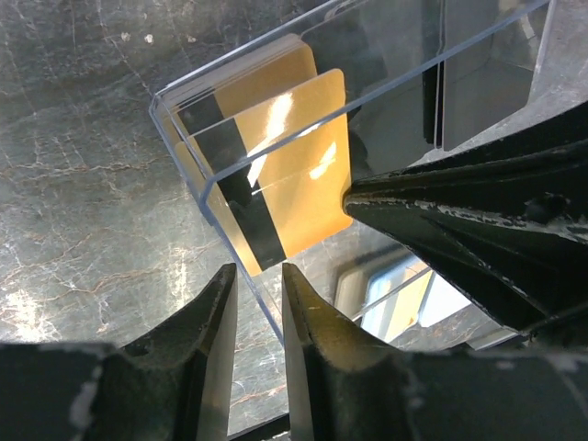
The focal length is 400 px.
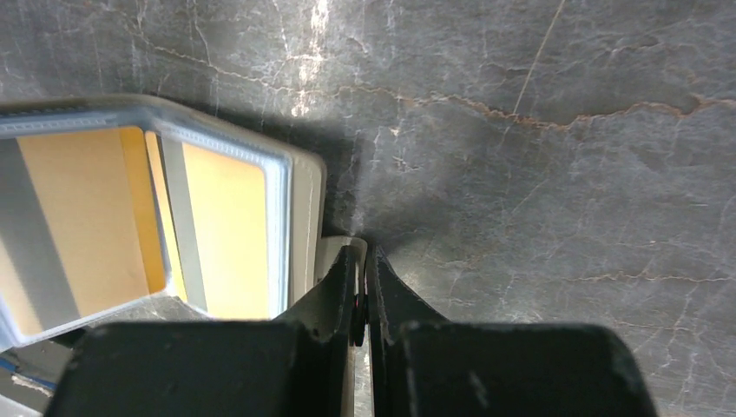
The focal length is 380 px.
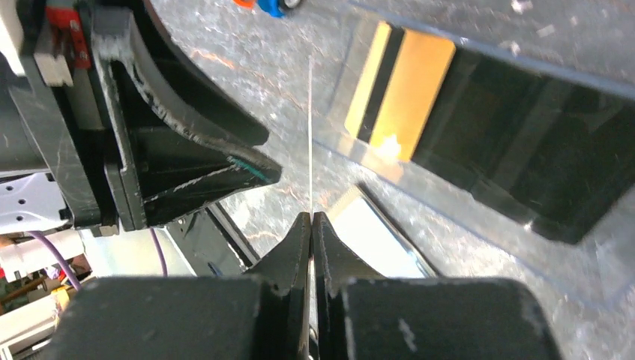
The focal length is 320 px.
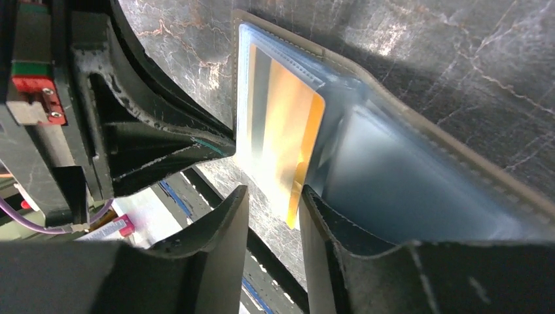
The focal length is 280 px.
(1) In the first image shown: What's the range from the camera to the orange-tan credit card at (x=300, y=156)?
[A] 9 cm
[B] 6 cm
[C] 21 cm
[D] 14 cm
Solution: [D] 14 cm
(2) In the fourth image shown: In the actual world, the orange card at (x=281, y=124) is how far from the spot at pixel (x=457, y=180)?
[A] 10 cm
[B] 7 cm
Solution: [B] 7 cm
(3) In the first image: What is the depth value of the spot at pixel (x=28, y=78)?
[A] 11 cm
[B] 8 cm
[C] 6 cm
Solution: [A] 11 cm
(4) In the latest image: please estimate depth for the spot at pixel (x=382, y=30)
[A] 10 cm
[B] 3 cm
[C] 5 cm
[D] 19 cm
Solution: [A] 10 cm
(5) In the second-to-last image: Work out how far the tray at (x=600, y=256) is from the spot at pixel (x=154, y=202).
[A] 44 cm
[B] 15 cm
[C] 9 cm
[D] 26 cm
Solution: [D] 26 cm
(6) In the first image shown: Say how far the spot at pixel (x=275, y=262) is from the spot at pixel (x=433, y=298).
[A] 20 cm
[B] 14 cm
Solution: [A] 20 cm
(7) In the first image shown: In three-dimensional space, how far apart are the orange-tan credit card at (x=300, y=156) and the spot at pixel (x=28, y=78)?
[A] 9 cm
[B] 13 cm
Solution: [A] 9 cm
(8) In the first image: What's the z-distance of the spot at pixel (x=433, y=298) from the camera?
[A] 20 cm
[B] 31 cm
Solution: [B] 31 cm
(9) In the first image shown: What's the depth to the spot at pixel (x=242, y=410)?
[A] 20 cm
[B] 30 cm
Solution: [B] 30 cm
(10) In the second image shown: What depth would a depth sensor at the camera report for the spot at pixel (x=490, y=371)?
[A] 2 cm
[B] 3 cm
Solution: [B] 3 cm
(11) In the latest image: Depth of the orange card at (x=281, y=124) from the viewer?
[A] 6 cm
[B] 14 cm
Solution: [B] 14 cm
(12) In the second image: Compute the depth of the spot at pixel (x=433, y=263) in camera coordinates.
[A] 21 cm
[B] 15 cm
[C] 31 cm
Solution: [B] 15 cm
